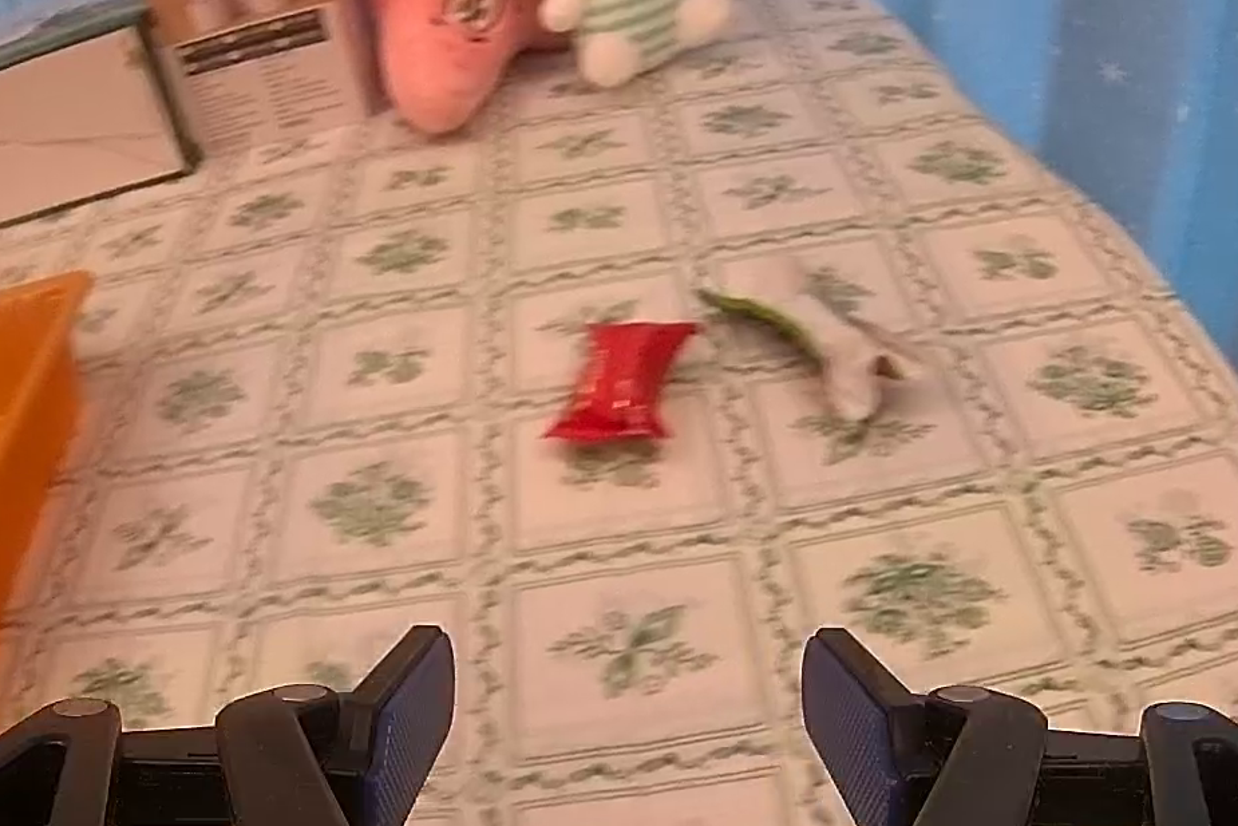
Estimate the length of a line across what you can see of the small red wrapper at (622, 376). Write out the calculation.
True span ≈ 5.2 cm
Endpoints: (604, 442), (638, 322)
Apparent span = √((638 − 604)² + (442 − 322)²) = 125 px
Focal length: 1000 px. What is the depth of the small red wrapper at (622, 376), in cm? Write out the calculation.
Distance = focal length × true span ÷ apparent span = 1000 × 5.2 ÷ 125 = 41.6 cm
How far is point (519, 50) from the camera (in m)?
0.685
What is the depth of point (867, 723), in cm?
10.3
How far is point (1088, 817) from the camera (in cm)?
8.2
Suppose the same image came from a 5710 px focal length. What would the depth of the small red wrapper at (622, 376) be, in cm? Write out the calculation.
Distance = focal length × true span ÷ apparent span = 5710 × 5.2 ÷ 125 = 237.5 cm
